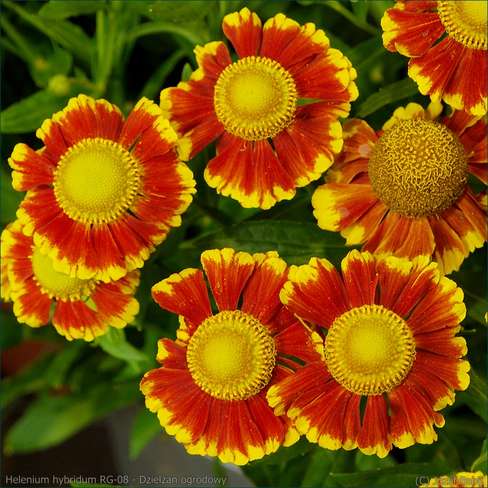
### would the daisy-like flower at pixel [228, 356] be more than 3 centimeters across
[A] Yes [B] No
[A]

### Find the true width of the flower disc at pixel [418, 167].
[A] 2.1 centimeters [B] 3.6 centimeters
[A]

